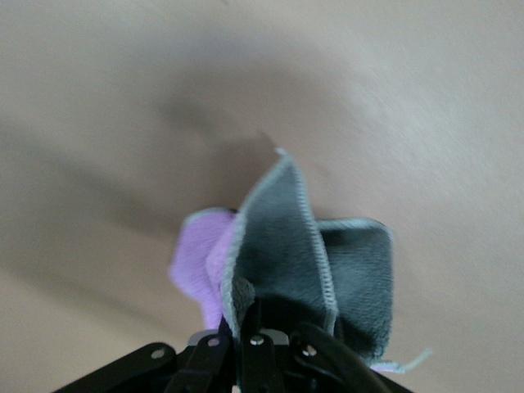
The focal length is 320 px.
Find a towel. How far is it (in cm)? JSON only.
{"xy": [319, 272], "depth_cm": 17.6}
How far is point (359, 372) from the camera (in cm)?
9.7
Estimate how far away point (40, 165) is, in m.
0.207
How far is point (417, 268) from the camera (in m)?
0.195
